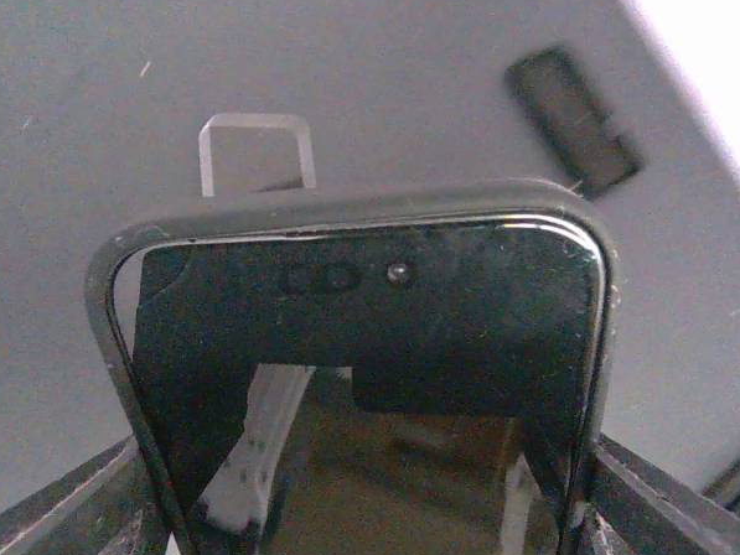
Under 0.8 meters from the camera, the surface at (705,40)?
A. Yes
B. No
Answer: A
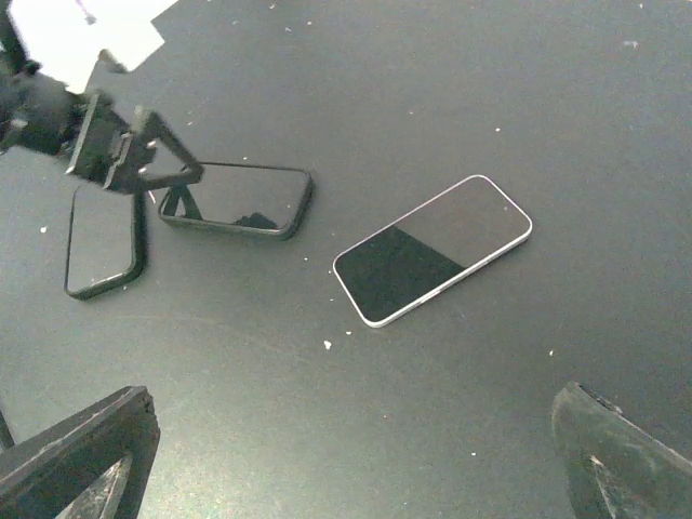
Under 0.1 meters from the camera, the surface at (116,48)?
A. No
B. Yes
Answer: A
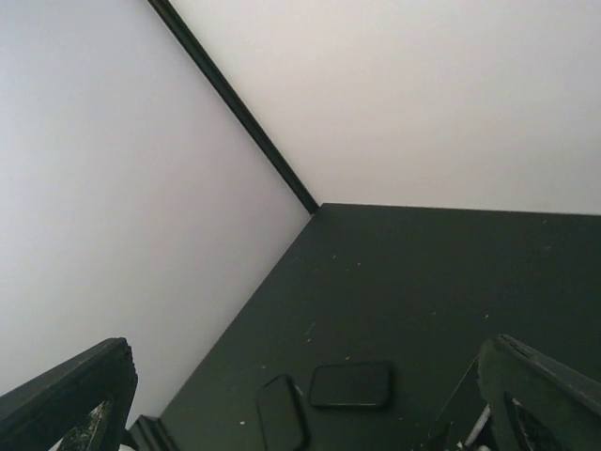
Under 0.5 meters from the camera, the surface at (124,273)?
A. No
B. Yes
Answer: A
